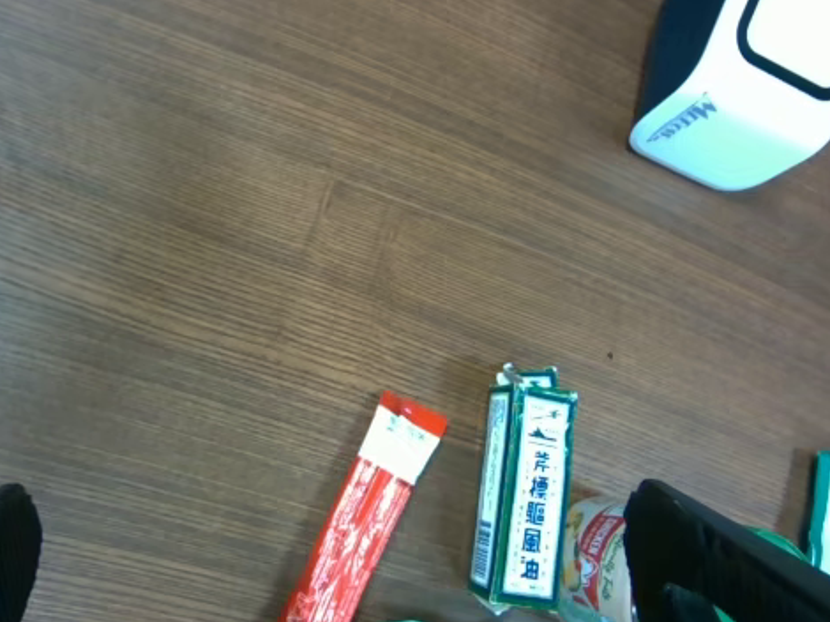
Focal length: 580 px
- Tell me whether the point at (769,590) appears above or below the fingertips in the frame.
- Below
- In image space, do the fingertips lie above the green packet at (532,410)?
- No
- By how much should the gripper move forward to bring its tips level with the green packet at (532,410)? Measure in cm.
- 13.7 centimeters
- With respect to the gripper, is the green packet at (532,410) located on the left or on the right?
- Right
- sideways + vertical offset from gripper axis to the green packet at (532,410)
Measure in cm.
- Right: 8.7 centimeters, then down: 7.7 centimeters
